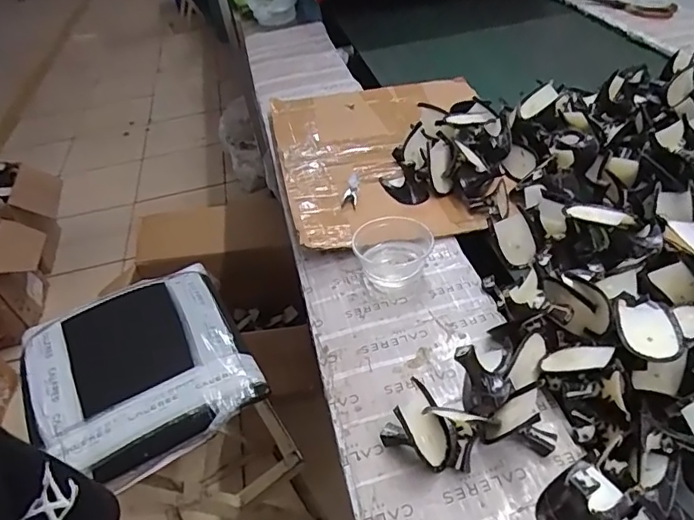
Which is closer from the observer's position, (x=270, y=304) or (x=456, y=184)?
(x=456, y=184)

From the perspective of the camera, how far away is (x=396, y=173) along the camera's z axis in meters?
0.764

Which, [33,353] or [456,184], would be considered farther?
[33,353]

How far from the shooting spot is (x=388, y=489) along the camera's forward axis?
0.426 m

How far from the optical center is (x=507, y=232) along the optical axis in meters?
0.614

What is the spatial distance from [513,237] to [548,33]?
814 mm

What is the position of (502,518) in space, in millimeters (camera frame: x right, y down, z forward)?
(119, 197, 397)

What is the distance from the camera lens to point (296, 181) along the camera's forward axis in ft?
2.504

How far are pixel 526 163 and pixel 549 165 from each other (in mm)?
39

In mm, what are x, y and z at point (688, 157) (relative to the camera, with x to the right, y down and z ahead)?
(420, -126, 629)

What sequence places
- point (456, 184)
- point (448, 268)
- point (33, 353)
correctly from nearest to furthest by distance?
point (448, 268) < point (456, 184) < point (33, 353)

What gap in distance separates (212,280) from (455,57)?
769 mm

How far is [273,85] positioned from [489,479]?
90.3cm

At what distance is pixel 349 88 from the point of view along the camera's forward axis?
1049 mm

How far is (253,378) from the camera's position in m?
0.788

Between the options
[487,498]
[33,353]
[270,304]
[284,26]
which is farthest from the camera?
[270,304]

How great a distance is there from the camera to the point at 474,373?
0.448 m

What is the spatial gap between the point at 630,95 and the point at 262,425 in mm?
1070

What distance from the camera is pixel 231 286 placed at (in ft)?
5.126

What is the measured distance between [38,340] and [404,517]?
72.6cm

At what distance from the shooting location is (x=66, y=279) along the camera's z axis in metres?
1.998

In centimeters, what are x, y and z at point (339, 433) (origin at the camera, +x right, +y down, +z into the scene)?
(-0.6, 15.6, 47.4)

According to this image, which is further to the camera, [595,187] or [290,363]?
[290,363]
